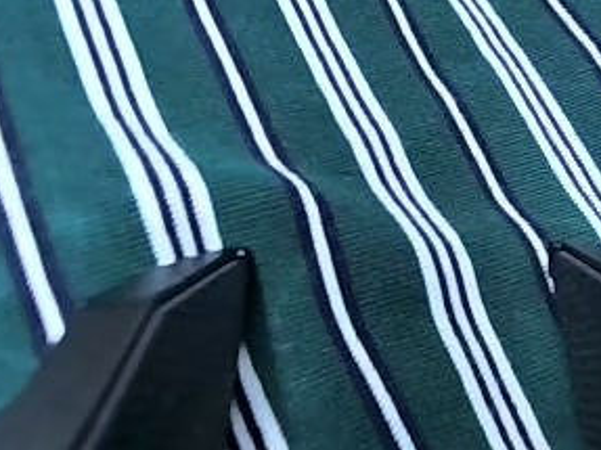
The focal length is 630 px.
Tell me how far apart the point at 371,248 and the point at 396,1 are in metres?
0.059

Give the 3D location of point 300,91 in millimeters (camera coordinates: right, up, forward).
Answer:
(0, 25, 120)

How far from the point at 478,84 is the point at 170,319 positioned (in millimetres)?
80

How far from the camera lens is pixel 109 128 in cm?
11.1

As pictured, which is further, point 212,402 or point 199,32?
point 199,32

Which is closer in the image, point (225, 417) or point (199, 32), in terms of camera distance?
point (225, 417)

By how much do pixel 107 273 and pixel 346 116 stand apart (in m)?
0.049

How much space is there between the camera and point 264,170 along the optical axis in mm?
109

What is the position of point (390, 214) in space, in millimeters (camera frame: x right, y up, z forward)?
(15, 2, 108)

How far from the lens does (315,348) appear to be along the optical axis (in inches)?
3.86

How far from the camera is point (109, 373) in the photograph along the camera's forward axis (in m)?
0.069

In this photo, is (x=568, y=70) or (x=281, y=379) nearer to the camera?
(x=281, y=379)

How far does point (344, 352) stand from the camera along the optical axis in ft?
0.321

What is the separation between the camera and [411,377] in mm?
97

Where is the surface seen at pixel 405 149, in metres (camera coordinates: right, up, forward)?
(0.019, 0.014, 0.117)

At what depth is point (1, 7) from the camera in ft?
0.385

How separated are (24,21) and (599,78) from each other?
113 mm

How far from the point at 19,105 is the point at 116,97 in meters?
0.015

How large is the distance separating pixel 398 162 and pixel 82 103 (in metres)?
0.054

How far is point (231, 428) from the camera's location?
0.097 meters

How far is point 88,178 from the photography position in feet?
0.350
